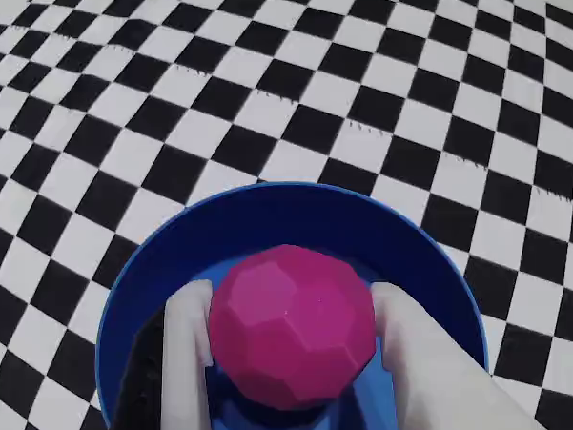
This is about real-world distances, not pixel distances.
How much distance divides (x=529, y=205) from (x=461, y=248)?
0.04m

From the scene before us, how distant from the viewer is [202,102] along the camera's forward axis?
20.5 centimetres

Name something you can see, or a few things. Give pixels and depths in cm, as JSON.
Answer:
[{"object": "pink ball", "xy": [292, 324], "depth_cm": 9.9}, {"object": "box", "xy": [265, 210], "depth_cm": 15.4}]

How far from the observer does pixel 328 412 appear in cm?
15.2

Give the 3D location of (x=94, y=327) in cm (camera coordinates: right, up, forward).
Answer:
(-6.6, -3.8, 16.3)

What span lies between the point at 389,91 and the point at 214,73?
7.4 cm

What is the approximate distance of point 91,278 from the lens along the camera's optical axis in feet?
0.56

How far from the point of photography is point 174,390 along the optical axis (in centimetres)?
8.5

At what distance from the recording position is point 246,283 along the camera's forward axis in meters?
0.11

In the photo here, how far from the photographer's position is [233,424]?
0.15 metres

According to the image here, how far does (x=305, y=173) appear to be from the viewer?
19.1cm

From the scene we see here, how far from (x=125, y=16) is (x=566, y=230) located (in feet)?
0.74

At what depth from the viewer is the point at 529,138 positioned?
0.659ft

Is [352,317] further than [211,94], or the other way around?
[211,94]

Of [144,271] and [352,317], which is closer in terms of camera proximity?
[352,317]

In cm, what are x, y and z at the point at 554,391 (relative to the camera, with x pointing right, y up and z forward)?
(9.3, -6.3, 15.2)

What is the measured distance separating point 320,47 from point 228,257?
106 mm

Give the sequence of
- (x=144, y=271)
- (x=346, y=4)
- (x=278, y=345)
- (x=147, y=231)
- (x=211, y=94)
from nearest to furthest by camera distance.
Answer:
(x=278, y=345), (x=144, y=271), (x=147, y=231), (x=211, y=94), (x=346, y=4)
